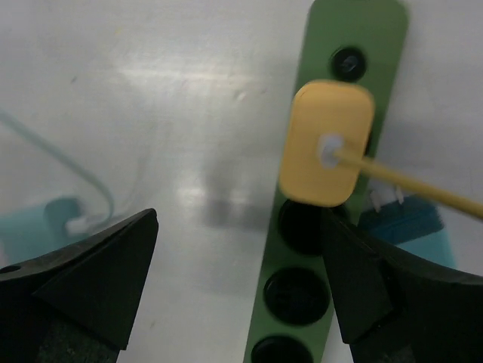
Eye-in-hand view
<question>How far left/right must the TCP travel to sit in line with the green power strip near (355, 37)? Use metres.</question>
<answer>Something like 0.054 metres right.</answer>
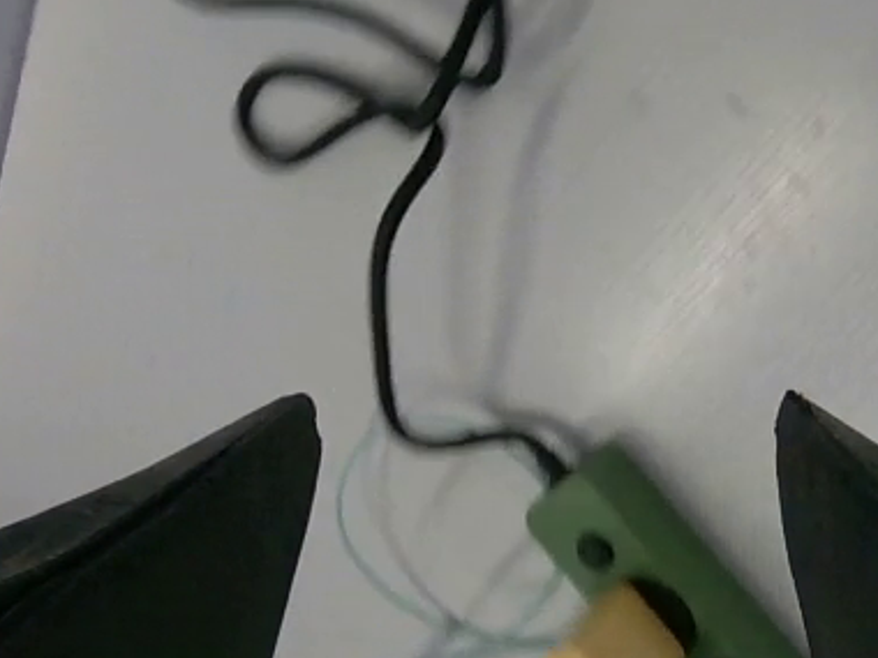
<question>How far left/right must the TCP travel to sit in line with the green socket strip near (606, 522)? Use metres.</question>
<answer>Something like 0.017 metres right.</answer>
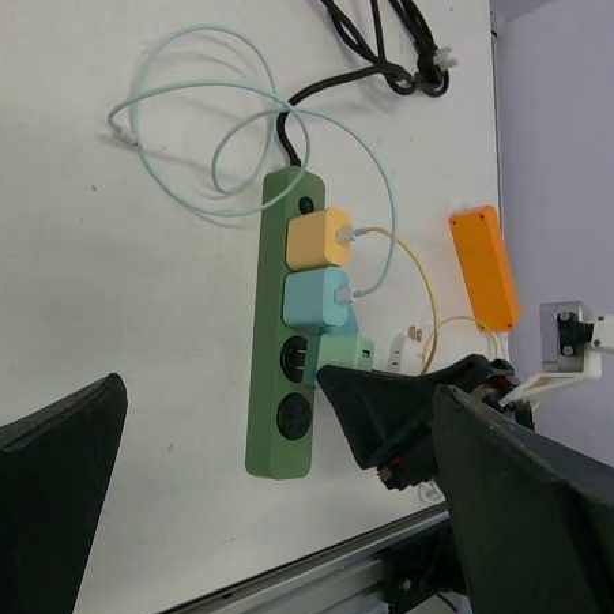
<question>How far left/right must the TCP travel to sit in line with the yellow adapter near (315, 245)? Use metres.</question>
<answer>Something like 0.015 metres right.</answer>
